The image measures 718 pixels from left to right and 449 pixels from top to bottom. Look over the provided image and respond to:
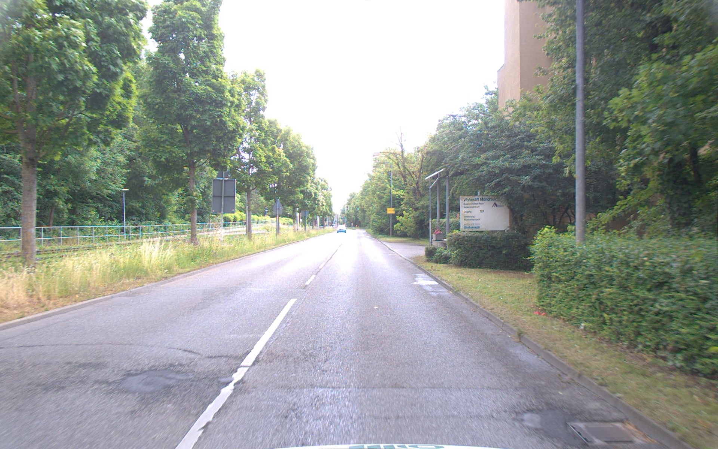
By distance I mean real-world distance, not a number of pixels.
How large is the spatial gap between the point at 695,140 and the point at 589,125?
2.98 m

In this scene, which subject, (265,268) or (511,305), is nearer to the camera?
(511,305)

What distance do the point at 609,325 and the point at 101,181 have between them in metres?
43.0

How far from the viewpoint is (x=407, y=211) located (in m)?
63.5

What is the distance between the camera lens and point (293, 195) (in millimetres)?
50598

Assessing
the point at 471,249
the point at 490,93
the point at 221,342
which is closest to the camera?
the point at 221,342

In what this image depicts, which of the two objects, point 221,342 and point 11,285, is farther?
point 11,285

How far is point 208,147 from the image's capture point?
2443 centimetres

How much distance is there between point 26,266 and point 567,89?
1094 cm

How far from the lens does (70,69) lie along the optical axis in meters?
11.1

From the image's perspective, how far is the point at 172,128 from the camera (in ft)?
78.9

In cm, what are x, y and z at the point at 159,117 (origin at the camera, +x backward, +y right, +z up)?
(-2403, -818, 393)

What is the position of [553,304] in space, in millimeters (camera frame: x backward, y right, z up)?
(-9930, 3101, -1305)

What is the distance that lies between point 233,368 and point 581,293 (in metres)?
5.14

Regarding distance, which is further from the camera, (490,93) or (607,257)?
(490,93)

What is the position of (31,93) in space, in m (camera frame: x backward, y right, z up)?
(-12.70, -7.01, 2.55)

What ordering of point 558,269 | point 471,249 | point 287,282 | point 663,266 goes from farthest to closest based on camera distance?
point 471,249 → point 287,282 → point 558,269 → point 663,266

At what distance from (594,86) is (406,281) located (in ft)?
27.0

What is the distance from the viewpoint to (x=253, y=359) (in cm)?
711

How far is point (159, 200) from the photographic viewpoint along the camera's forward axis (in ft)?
200

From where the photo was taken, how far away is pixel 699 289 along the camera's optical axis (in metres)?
5.62

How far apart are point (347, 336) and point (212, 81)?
1810 cm

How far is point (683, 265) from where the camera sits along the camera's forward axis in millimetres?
5903
